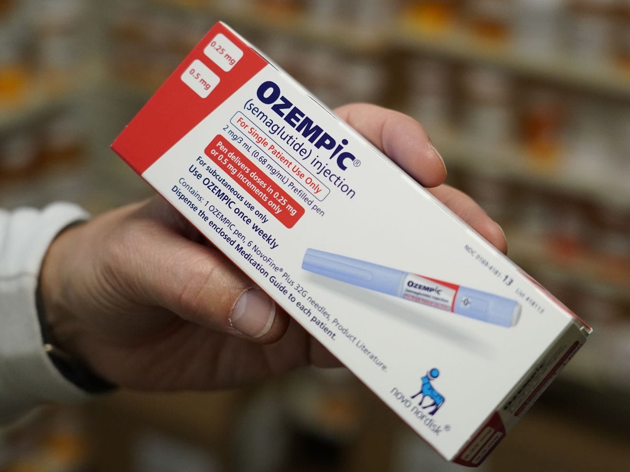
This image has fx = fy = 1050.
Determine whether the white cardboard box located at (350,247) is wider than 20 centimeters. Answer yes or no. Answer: No.
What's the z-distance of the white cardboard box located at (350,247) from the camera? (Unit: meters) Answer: 0.368 meters.
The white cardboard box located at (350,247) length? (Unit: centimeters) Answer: 17.0 centimeters.
